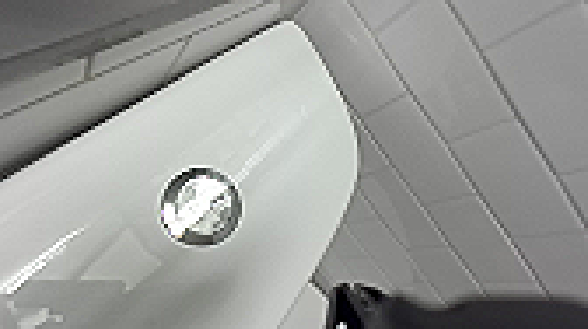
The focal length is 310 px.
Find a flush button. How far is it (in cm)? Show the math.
Pixel: (201, 201)
Edge pixels: (162, 206), (239, 206)
Apparent size = 239 - 162 = 77 px
Physical size: about 5.4 cm
Depth = focal length * physical size / apparent size = 310 * 5.4 / 77 = 21.7 cm
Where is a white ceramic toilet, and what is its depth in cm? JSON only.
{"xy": [169, 218], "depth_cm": 21.0}
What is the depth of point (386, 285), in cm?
59.8
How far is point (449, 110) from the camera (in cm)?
34.1
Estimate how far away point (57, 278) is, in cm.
17.1
